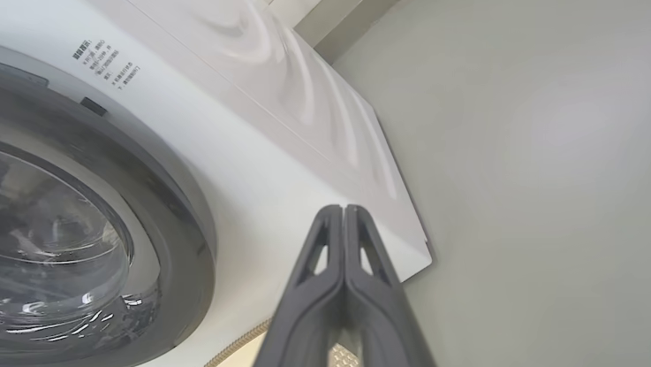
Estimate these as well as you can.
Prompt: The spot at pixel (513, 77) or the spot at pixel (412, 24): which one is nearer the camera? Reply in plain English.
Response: the spot at pixel (513, 77)

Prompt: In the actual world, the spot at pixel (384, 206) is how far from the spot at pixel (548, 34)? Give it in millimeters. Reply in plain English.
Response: It comes to 426 mm.

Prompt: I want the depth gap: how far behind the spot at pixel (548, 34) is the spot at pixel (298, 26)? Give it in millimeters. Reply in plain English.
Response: The spot at pixel (298, 26) is farther by 670 mm.

